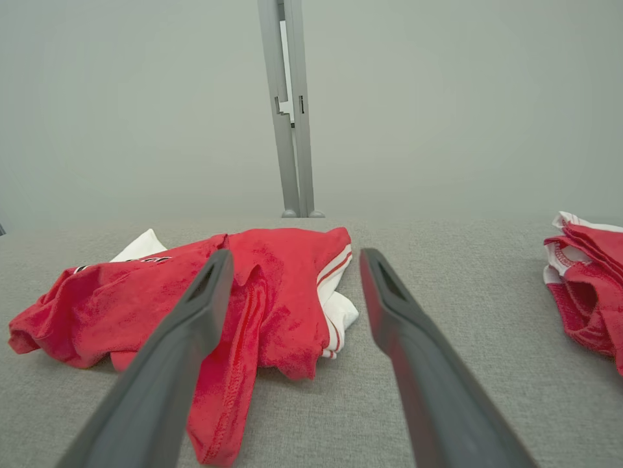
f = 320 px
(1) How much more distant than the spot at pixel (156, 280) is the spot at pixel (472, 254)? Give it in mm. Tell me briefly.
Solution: Looks like 125 millimeters.
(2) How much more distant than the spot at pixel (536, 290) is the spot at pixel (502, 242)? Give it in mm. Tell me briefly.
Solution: Looks like 76 millimeters.
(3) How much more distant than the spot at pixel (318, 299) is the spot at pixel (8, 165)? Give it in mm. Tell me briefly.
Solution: Looks like 563 millimeters.
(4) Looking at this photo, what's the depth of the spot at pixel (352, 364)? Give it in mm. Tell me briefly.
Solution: 237 millimeters or so.
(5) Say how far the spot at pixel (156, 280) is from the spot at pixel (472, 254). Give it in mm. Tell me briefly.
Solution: Approximately 314 millimeters.
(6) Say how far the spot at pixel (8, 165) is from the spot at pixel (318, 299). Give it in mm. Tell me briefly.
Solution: 1077 millimeters or so.
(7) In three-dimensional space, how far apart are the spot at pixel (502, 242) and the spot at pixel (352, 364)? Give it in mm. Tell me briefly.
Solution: About 244 millimeters apart.
